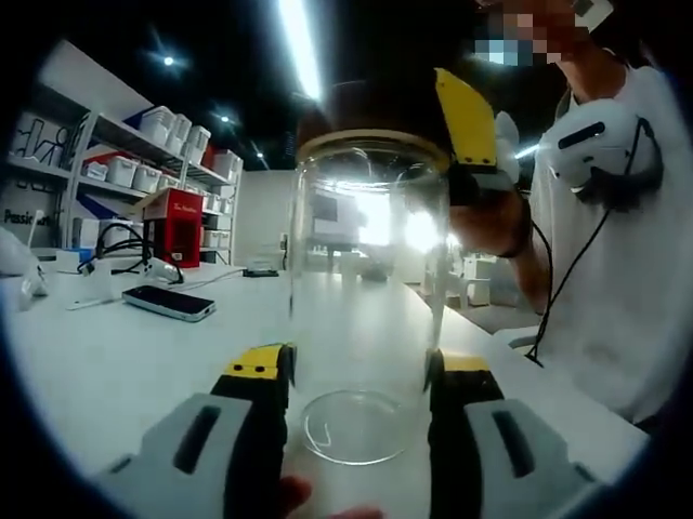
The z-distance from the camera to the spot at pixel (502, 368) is 169 millimeters.
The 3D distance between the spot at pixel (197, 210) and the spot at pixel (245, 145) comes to 3610 millimeters.
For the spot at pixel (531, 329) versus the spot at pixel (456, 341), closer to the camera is the spot at pixel (456, 341).
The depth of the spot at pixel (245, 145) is 3452 millimeters.
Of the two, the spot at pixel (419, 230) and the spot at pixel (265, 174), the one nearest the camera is the spot at pixel (419, 230).
